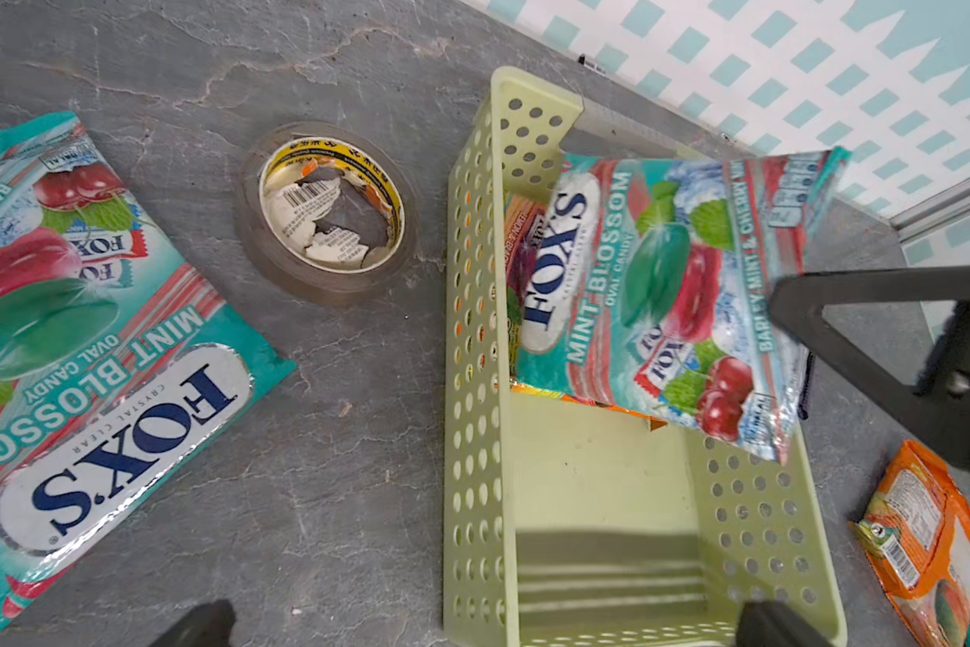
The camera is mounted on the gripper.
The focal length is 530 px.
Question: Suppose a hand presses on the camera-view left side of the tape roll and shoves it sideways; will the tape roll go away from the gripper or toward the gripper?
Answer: toward the gripper

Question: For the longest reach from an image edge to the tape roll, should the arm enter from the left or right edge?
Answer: right

